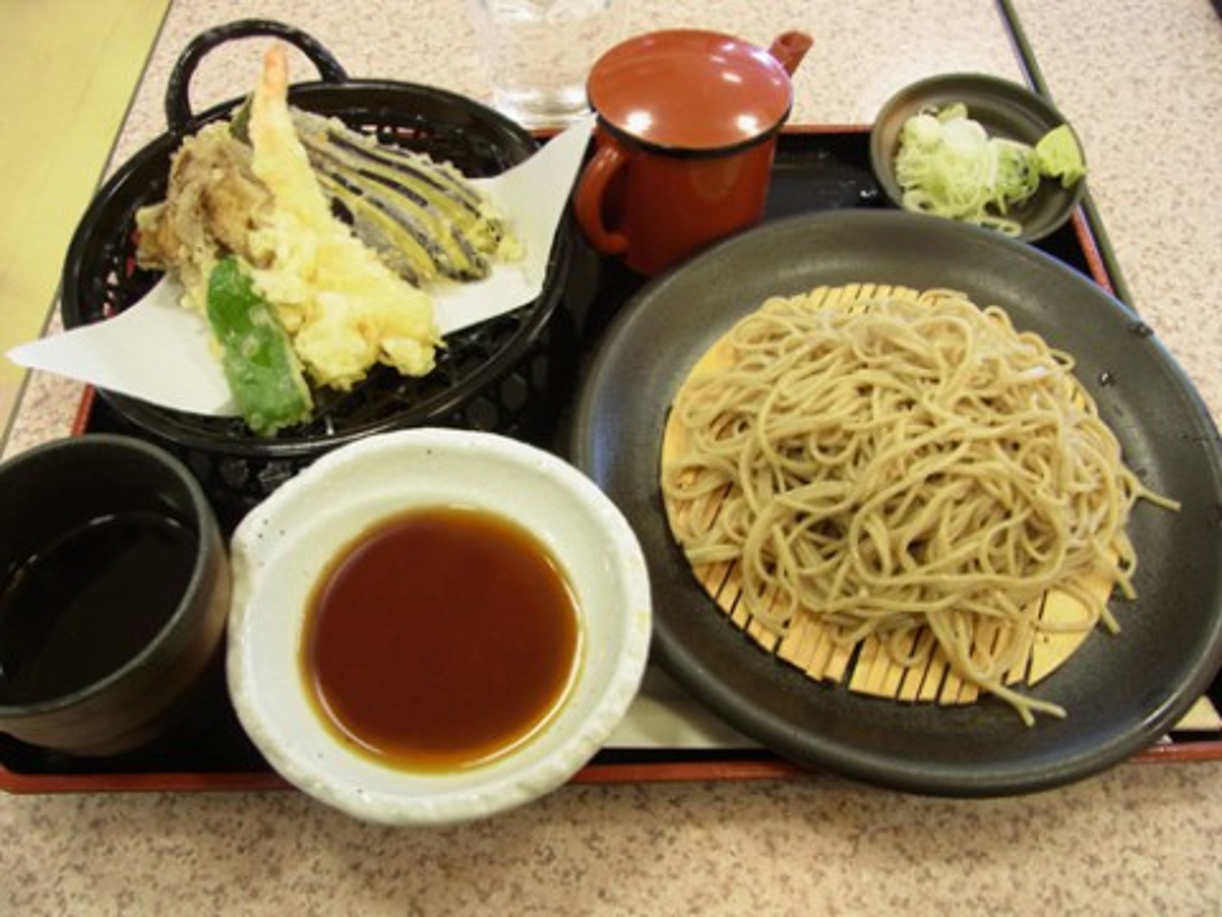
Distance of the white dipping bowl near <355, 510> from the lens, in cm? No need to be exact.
36 centimeters
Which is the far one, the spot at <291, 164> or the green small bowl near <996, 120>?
the green small bowl near <996, 120>
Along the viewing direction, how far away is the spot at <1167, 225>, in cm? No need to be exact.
53 centimeters
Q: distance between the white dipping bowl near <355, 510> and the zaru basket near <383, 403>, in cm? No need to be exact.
7 centimeters
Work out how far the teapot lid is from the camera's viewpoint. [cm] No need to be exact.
44 centimeters
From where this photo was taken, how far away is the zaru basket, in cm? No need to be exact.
42 centimeters
